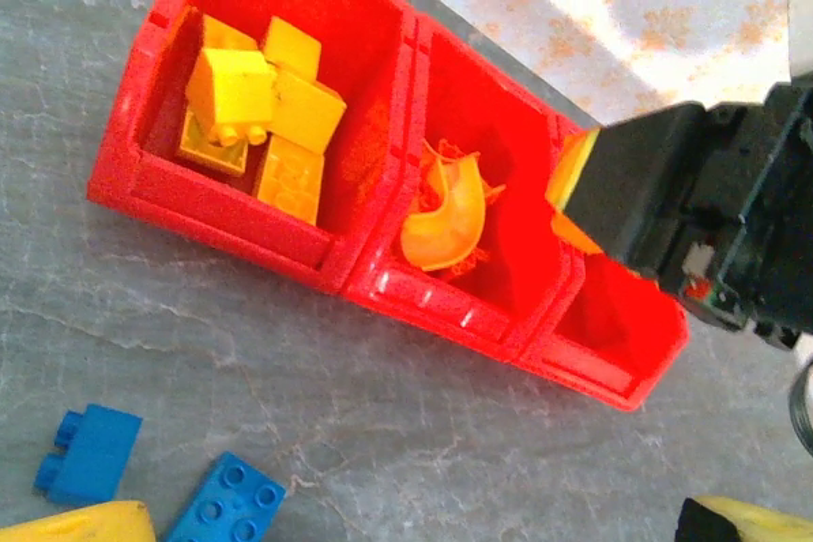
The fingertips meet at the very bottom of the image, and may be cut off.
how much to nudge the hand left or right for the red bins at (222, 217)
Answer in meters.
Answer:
Approximately 0.09 meters to the left.
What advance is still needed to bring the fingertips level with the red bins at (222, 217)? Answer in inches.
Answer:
About 7 inches along the axis.
